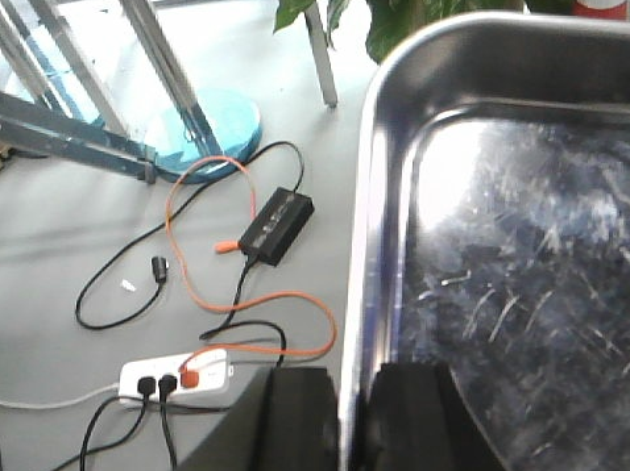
Weighing the spot at (305, 441) against the spot at (120, 200) for camera distance, the nearer is the spot at (305, 441).
Weighing the spot at (227, 442) against the spot at (492, 244) for camera distance, the nearer is the spot at (227, 442).
Relative to the camera, the spot at (245, 247) sits at a depth of 1.40 m.
